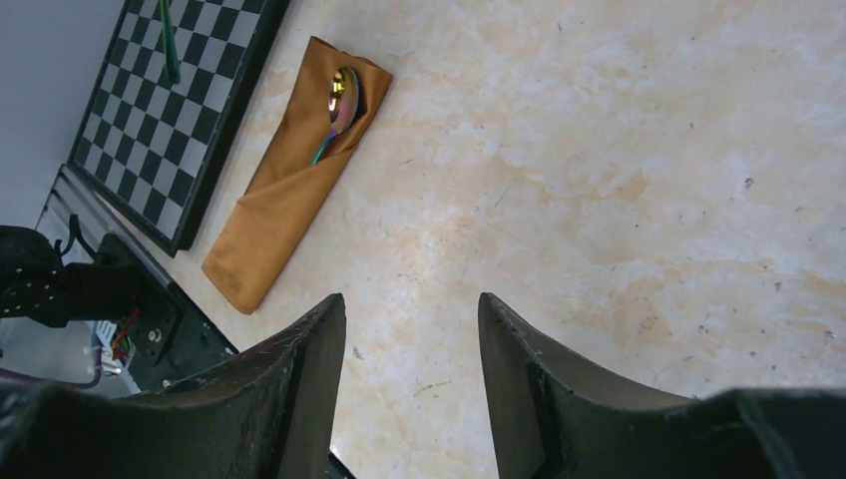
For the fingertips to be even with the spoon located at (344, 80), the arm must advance 24.7 centimetres.
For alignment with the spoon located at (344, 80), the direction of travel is left.
